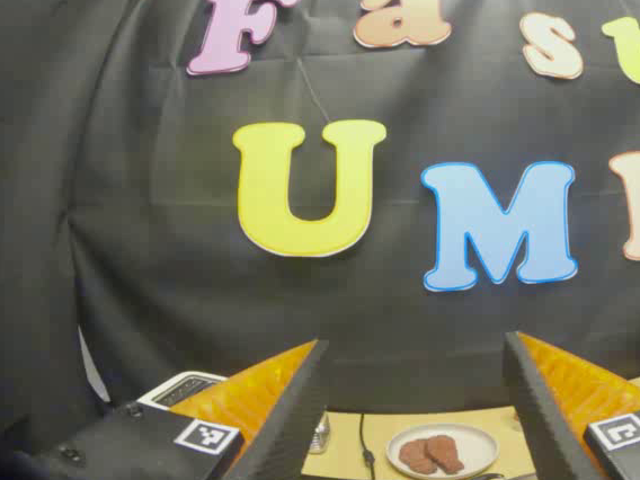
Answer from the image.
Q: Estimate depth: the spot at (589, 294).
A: Maybe 687 millimeters.
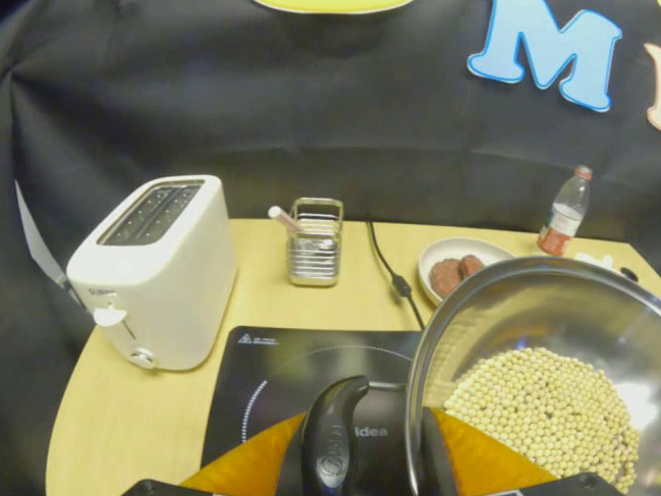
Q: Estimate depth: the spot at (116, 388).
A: Maybe 317 millimeters.
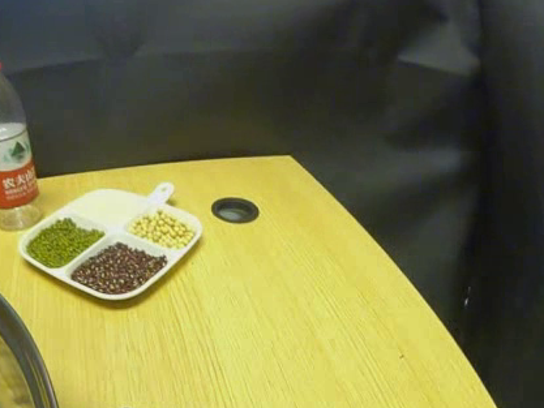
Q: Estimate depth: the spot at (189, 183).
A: Maybe 551 millimeters.
